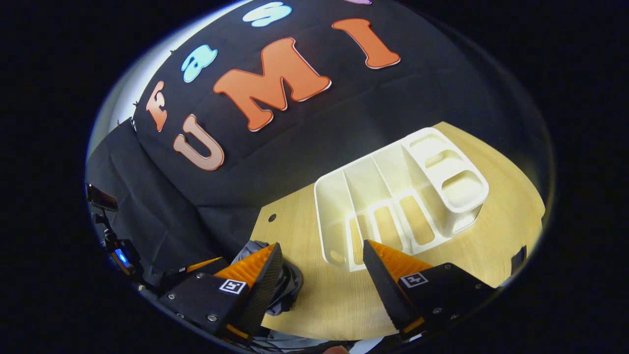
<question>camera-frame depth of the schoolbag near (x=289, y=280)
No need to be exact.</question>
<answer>14 in.</answer>
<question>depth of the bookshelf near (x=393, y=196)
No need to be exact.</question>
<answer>17 in.</answer>
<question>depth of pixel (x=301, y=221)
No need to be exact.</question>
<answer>24 in.</answer>
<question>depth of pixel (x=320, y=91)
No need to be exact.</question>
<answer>18 in.</answer>
